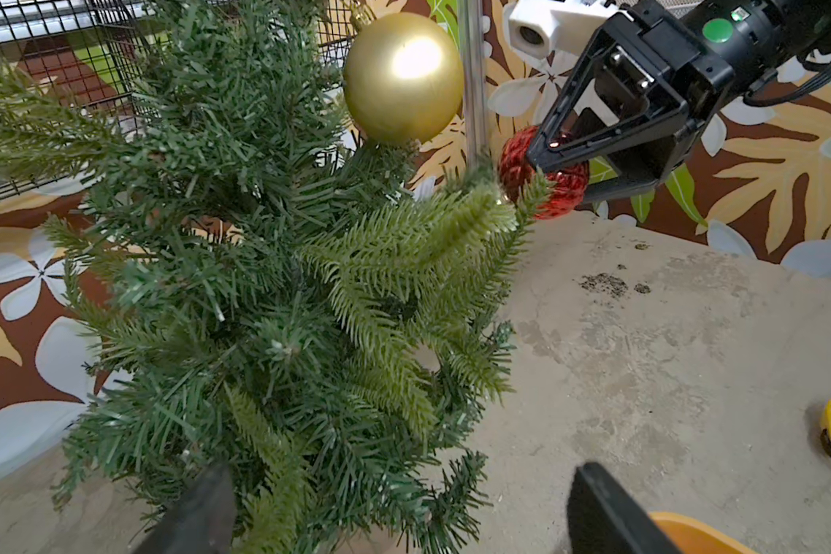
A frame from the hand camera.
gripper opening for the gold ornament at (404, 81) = 5.4 cm.
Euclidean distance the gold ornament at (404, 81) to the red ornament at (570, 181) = 13.2 cm.
